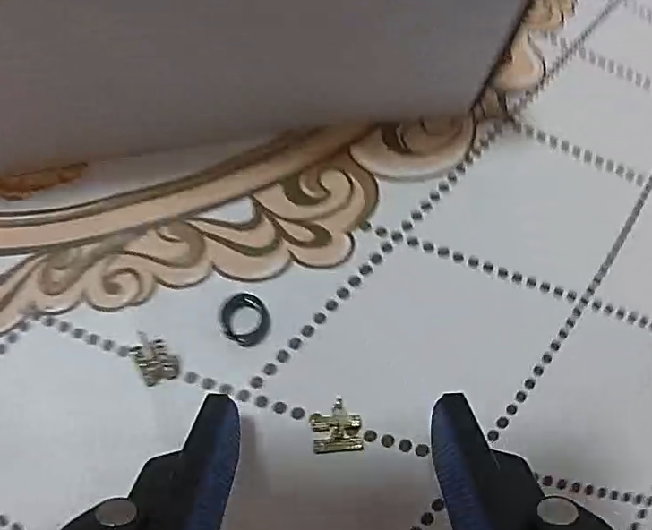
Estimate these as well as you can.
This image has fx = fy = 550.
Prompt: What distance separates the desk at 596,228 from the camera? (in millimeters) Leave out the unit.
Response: 167

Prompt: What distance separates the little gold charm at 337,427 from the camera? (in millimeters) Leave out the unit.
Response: 135

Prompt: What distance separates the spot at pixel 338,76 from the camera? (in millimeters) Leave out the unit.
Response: 145

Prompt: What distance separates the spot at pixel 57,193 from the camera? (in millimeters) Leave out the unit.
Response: 150

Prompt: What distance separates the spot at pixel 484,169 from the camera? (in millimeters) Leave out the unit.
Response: 170

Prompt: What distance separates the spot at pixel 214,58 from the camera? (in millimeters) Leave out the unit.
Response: 129

